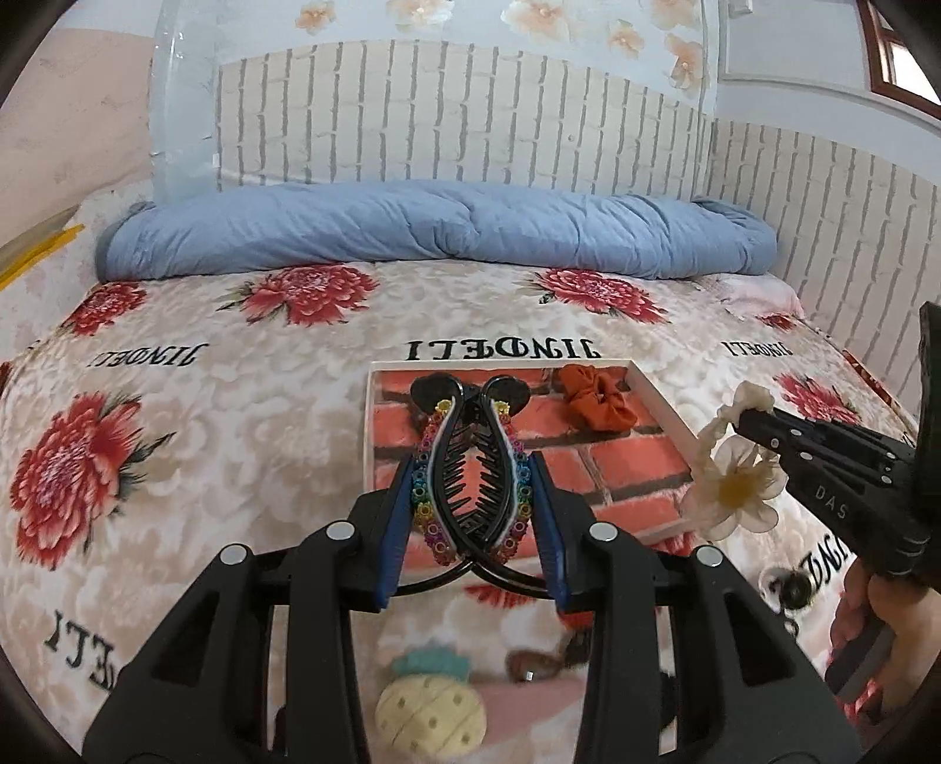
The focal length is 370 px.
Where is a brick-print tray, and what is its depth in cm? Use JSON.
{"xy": [632, 476], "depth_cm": 32.5}
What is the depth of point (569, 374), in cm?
38.5
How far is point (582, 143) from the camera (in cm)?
102.4
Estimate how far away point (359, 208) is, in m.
0.698
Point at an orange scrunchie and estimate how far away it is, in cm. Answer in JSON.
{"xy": [593, 394], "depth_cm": 37.0}
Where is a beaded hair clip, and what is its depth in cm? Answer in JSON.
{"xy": [465, 415], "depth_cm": 12.7}
